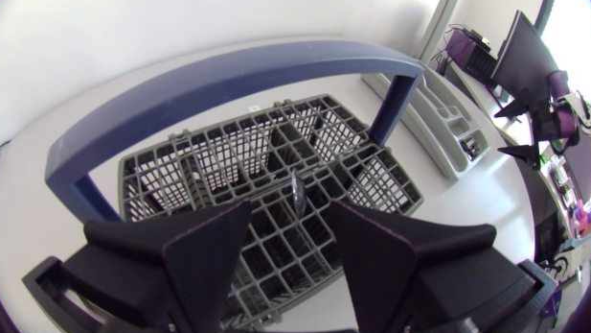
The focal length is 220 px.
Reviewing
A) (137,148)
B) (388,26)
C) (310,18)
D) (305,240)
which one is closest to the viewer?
(305,240)

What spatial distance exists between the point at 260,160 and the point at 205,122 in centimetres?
21.8

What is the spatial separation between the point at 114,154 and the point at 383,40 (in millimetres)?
1130

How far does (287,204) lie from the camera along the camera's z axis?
0.142 metres

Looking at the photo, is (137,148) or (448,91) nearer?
(137,148)

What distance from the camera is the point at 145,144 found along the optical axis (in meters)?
0.280

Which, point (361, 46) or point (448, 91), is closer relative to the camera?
point (361, 46)

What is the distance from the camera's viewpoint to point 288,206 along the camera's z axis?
141 mm

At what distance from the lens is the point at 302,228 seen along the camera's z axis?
13.5cm

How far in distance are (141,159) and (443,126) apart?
1.704 ft

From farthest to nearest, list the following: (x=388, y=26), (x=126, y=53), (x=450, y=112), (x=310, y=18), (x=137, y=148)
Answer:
(x=388, y=26)
(x=310, y=18)
(x=450, y=112)
(x=126, y=53)
(x=137, y=148)

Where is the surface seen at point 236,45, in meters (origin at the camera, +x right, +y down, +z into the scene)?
(-0.156, -0.316, 0.493)

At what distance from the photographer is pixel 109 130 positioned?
0.043m

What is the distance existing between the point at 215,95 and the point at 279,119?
0.463 ft

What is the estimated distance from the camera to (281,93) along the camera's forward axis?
0.402 metres

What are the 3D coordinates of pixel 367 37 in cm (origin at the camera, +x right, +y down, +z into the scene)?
(32.2, -55.7, 79.7)

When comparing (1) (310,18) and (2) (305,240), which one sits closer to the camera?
(2) (305,240)

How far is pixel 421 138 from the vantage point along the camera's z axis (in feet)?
1.264

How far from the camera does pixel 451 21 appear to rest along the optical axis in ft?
3.543

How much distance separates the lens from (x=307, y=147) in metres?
0.176

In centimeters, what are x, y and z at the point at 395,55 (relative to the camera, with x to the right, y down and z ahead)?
(5.6, -6.0, 10.0)

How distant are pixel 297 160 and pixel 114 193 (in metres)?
0.264
